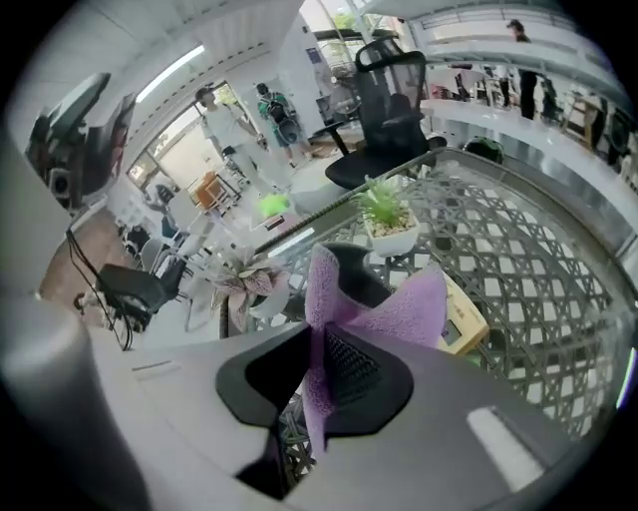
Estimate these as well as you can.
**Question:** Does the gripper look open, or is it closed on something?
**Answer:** Closed on a cloth

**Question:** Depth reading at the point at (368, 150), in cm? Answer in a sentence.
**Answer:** Along the camera's viewing axis, the point at (368, 150) is 91.8 cm out.

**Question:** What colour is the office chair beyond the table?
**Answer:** Black

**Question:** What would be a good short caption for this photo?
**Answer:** Gripper holding a cloth above a table

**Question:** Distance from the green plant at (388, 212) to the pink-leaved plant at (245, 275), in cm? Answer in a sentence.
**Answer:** The real-world distance between the pink-leaved plant at (245, 275) and the green plant at (388, 212) is approximately 15.8 cm.

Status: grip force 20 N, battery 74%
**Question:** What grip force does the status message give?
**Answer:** The status message gives a grip force of 20 N.

